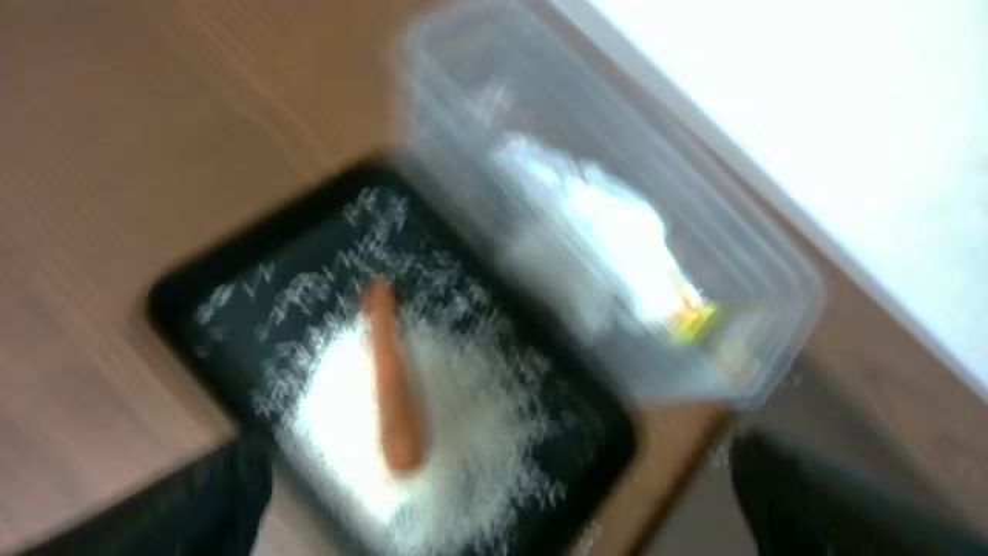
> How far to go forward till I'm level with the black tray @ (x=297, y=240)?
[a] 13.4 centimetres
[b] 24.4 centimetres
[b]
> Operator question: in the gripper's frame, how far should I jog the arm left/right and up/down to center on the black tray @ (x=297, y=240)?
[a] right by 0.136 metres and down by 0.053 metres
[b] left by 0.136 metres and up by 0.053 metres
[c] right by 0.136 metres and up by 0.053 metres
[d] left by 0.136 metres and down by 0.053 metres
[d]
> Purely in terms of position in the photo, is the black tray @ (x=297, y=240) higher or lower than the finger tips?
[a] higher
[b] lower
[a]
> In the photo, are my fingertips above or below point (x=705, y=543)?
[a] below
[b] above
[b]
